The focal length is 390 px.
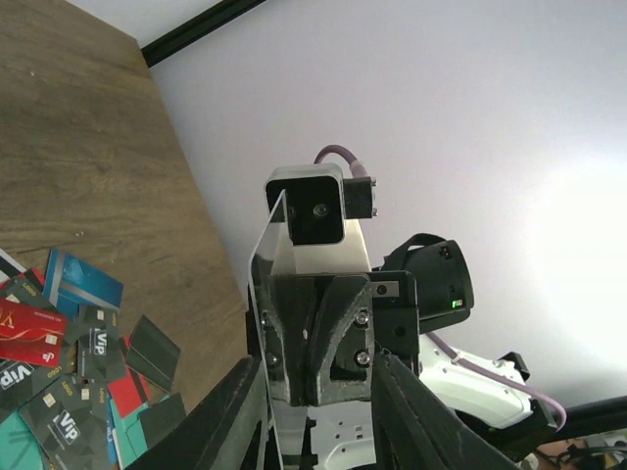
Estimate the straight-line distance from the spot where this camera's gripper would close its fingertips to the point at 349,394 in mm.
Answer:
90

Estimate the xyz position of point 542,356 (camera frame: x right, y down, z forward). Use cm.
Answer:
(45.3, 23.9, 76.6)

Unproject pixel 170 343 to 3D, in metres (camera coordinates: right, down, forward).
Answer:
(-0.214, 0.153, 0.557)

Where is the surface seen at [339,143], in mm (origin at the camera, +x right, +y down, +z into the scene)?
(45, -196, 794)

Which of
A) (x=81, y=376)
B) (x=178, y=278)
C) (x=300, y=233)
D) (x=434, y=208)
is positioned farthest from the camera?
(x=434, y=208)

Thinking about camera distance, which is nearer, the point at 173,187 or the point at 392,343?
the point at 392,343

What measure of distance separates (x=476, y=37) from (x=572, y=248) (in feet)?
1.446

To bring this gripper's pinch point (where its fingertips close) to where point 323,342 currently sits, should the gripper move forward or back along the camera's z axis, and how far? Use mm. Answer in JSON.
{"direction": "forward", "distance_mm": 63}

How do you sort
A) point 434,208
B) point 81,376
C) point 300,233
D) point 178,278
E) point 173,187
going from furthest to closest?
point 434,208
point 173,187
point 178,278
point 81,376
point 300,233

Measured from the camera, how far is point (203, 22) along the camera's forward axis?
0.802 metres

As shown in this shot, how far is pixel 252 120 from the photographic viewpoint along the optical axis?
0.826m

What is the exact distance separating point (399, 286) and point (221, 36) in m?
0.793

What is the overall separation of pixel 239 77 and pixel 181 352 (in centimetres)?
57.5

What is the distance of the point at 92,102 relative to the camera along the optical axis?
1.932 feet

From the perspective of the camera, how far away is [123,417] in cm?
43.8

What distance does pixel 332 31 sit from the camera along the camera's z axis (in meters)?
0.770

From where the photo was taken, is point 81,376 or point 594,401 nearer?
point 81,376

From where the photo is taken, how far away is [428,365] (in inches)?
15.10

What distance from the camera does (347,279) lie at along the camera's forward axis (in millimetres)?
206

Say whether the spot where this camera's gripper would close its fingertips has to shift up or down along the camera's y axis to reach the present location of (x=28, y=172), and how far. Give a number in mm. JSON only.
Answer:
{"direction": "up", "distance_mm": 111}

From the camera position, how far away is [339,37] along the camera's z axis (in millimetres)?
769

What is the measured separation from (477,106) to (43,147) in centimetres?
71.3

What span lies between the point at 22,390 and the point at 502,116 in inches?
32.21

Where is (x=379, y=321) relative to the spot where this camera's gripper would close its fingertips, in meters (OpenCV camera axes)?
(0.036, 0.015, 0.134)

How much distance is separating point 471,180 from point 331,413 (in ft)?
1.668

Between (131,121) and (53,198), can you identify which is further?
(131,121)

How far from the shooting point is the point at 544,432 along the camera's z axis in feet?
1.373
